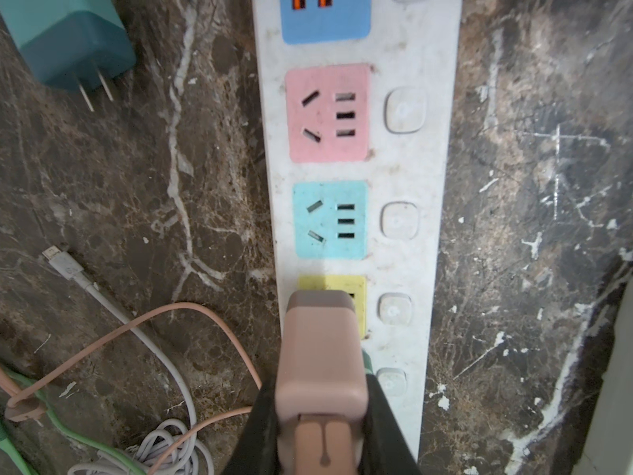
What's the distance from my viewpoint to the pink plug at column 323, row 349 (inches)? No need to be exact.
3 in, roughly.
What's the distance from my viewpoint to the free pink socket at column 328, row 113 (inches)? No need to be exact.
4 in, roughly.
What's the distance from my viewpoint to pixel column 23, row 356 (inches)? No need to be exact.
8 in, roughly.
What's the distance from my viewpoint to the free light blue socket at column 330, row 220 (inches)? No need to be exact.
5 in, roughly.
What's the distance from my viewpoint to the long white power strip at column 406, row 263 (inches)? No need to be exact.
5 in, roughly.
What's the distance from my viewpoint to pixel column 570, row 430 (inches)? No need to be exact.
7 in, roughly.
